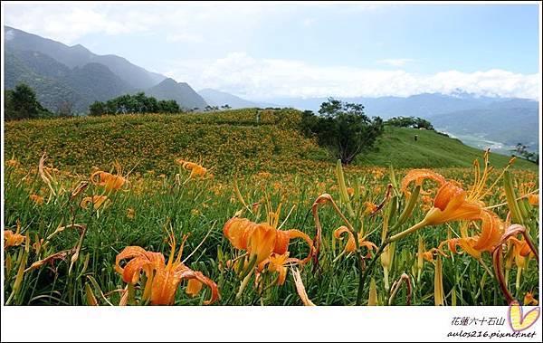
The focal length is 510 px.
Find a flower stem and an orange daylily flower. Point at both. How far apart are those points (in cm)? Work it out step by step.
Flower stem: pixel (367, 270), depth ~ 48.9 cm
Orange daylily flower: pixel (458, 204), depth ~ 48.4 cm
Gap in the image plane ~ 10.6 cm
Depth gap = 48.9 - 48.4 = 0.5 cm
Total distance = sqrt(gap in the image plane**2 + depth gap**2) = sqrt(10.6**2 + 0.5**2) = 10.6 cm
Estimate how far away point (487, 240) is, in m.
0.486
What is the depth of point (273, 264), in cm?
49.6
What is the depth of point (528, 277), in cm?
52.7
